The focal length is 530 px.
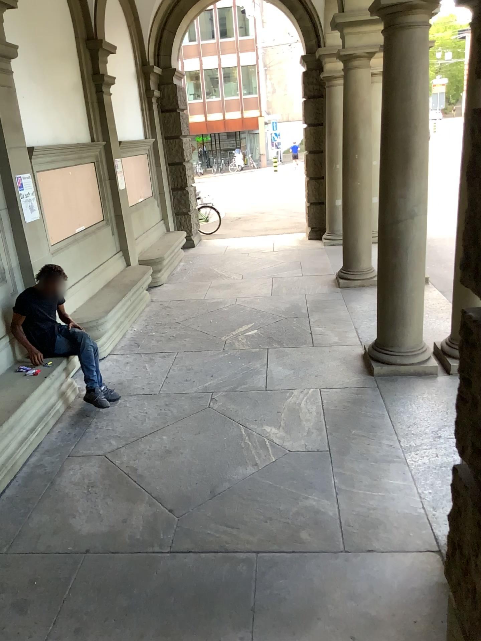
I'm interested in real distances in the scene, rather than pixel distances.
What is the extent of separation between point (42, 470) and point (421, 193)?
367 cm

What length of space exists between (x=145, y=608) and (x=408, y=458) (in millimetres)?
1968

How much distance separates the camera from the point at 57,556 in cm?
303

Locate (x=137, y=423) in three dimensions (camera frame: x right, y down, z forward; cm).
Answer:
(-84, 91, 439)

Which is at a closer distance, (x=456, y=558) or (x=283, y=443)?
(x=456, y=558)

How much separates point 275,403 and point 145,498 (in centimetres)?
148

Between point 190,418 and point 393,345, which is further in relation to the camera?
point 393,345

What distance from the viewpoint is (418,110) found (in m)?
4.25

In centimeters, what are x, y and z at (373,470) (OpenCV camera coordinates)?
(90, 105, 356)

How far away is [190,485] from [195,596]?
3.00 feet

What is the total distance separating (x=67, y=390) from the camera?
477 cm

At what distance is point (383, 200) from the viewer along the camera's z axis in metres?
4.77

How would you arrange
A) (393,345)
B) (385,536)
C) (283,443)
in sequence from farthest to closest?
(393,345) → (283,443) → (385,536)

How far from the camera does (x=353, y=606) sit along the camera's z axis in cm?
258

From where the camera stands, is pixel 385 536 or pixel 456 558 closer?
pixel 456 558

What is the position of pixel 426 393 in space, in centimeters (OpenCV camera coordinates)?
(160, 68, 456)

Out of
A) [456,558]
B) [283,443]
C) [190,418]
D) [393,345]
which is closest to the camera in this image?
[456,558]

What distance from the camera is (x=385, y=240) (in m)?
4.81

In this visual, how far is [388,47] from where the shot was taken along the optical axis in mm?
4305

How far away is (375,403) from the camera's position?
4.43 meters

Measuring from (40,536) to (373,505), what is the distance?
2021mm

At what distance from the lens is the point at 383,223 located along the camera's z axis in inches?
190

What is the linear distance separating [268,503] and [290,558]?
19.1 inches
